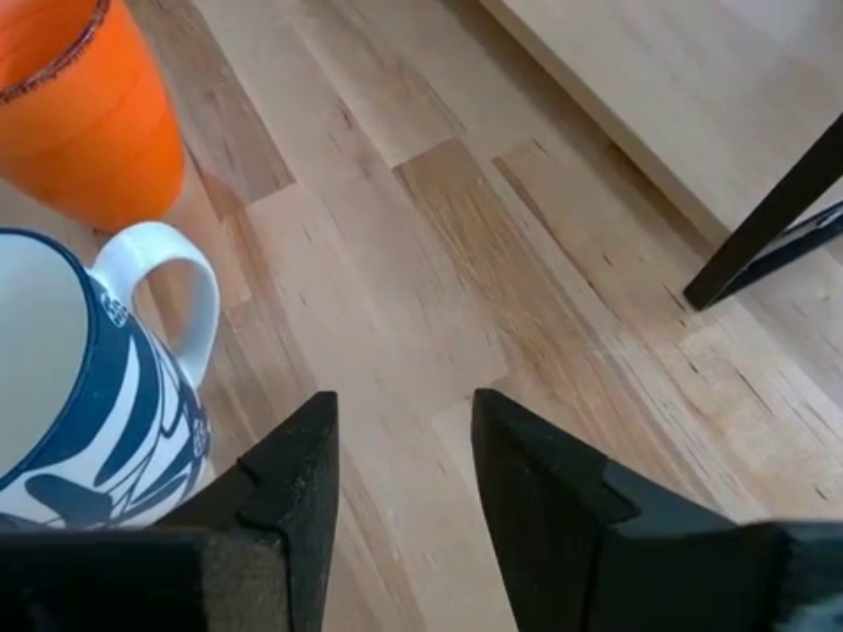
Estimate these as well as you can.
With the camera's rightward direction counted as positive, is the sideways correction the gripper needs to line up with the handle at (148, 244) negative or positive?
negative
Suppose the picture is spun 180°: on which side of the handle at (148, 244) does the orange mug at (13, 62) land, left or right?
right
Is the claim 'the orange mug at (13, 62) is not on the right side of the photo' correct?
yes
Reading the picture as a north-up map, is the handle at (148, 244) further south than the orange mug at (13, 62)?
yes
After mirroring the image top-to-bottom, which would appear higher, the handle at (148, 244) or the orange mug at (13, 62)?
the handle
